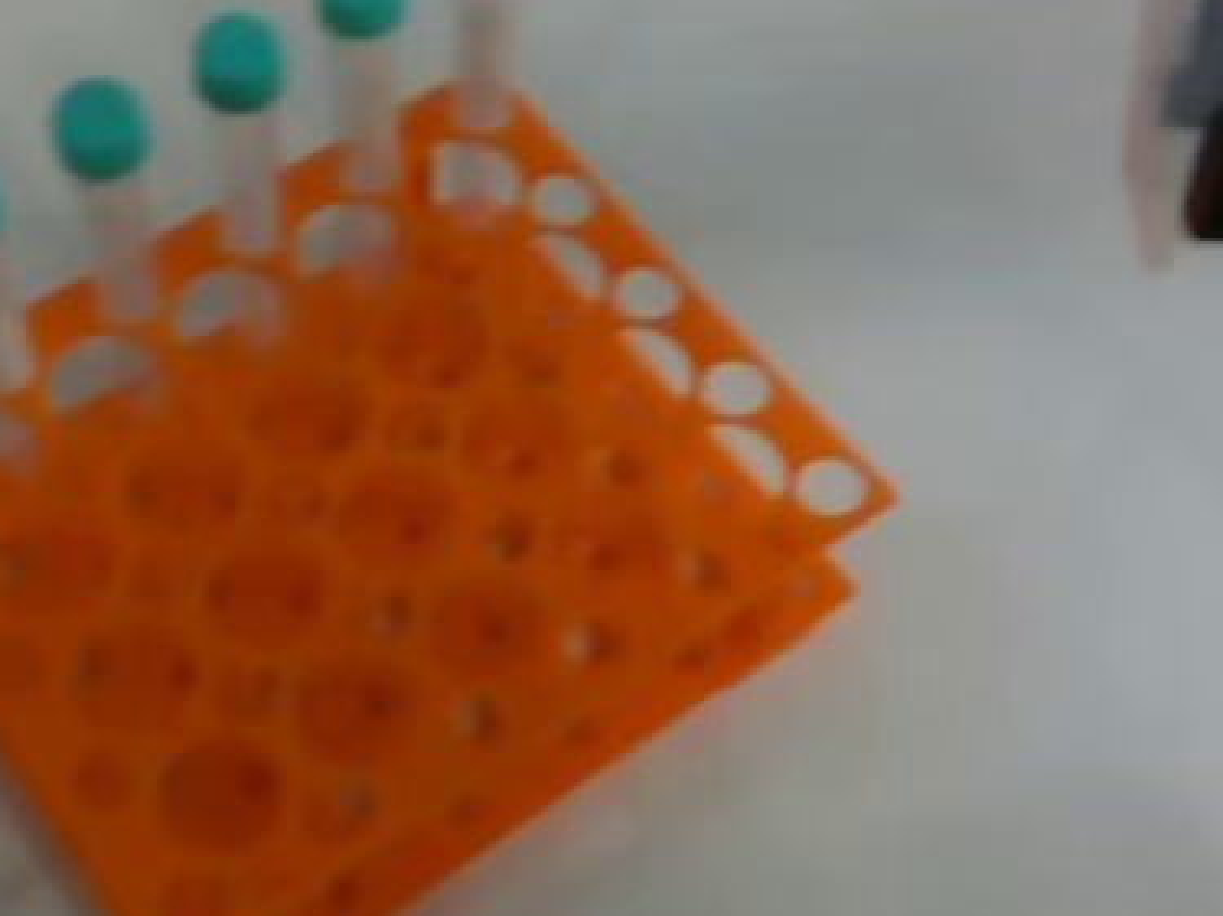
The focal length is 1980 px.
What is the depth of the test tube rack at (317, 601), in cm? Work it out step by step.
True size: about 17.2 cm
Opposite edges: (170, 233), (560, 796)
Apparent size = sqrt((560 - 170)^2 + (796 - 233)^2) = 685 px
Distance = focal length * true size / apparent size = 1980 * 17.2 / 685 = 49.7 cm
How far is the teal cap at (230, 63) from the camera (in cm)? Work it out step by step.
True size: about 1.9 cm
Opposite edges: (197, 63), (282, 63)
Apparent size = 282 - 197 = 85 px
Distance = focal length * true size / apparent size = 1980 * 1.9 / 85 = 44.3 cm
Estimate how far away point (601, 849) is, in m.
0.487
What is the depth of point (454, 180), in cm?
53.1
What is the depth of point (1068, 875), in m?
0.490
